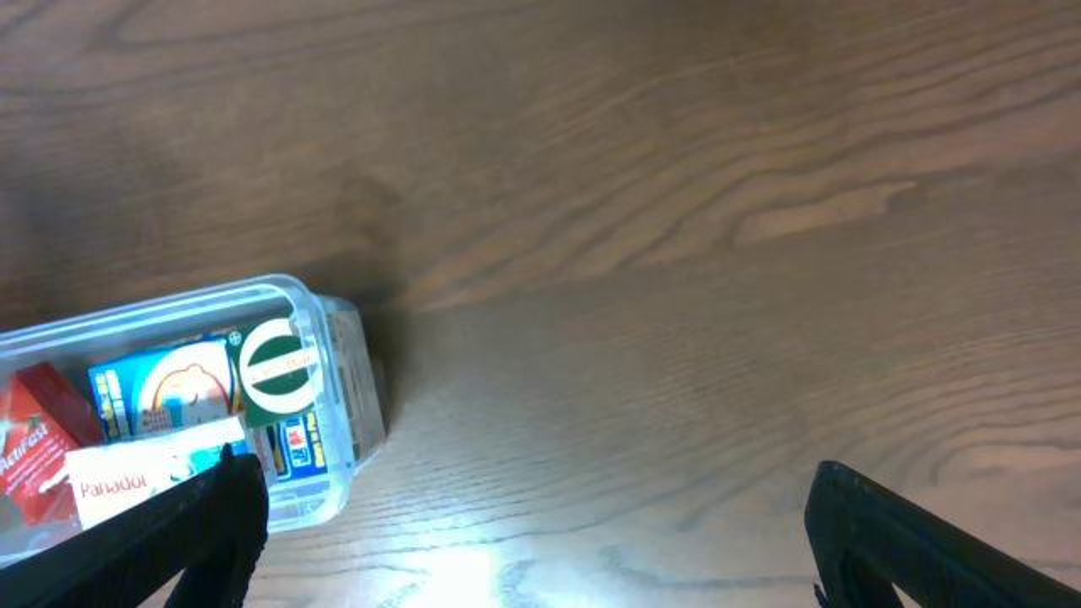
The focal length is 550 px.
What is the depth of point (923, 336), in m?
0.35
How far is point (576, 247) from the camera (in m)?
0.37
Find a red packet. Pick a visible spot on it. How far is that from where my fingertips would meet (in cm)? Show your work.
Where the fingertips would meet: at (534, 503), depth ≈ 9.5 cm
Red packet: at (36, 441), depth ≈ 32.9 cm
Forward = object depth − fingertip depth = 32.9 − 9.5 = 23.4 cm
Right of the fingertips ≈ -30.3 cm
Down from the fingertips ≈ 5.0 cm
Total distance = √(forward² + right² + down²) = √(23.4² + (-30.3)² + 5.0²) = 38.6 cm
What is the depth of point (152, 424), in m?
0.34
